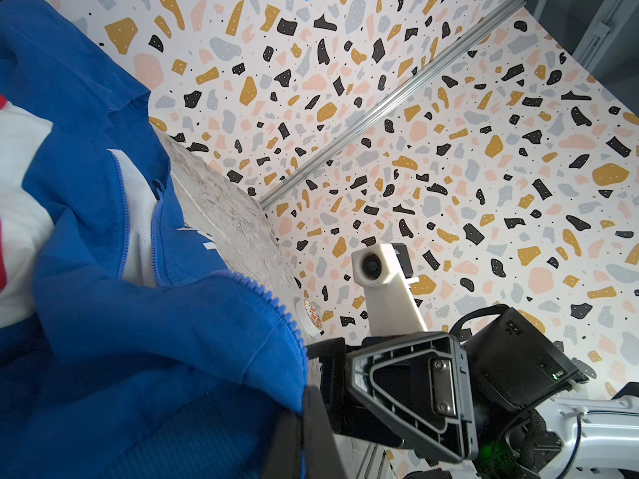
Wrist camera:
Distance of pixel <128, 40> from the lens (cm)? Leave out the unit.
44.8
Estimate how far from the lens pixel <593, 430> is. (in cm) Leave out the unit.
26.5
What is the depth value of pixel <392, 33> (cm)? Leave out the unit.
71.5
what is distance of pixel <613, 200> to the camera
(in cm) Leave out the unit.
70.3
For this image, determine the depth of pixel <391, 201>. (in cm) Leave out the unit.
84.3
Which is the far one, pixel <411, 304> or pixel <273, 98>?
pixel <273, 98>
